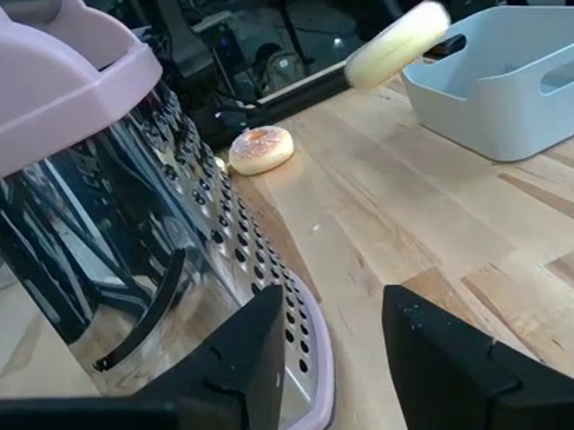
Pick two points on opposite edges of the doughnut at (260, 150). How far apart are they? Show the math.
Actual span ≈ 8.4 cm
Opposite edges: (229, 159), (291, 139)
Apparent span = √((291 - 229)² + (159 - 139)²) = 65 px
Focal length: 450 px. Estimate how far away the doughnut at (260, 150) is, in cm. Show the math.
Depth = focal length · actual span / apparent span = 450 · 8.4 / 65 = 58.2 cm
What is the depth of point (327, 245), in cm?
38.7
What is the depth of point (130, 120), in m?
0.170
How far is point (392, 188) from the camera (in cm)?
42.8
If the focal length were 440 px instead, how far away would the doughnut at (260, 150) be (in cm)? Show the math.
Depth = focal length · actual span / apparent span = 440 · 8.4 / 65 = 56.9 cm
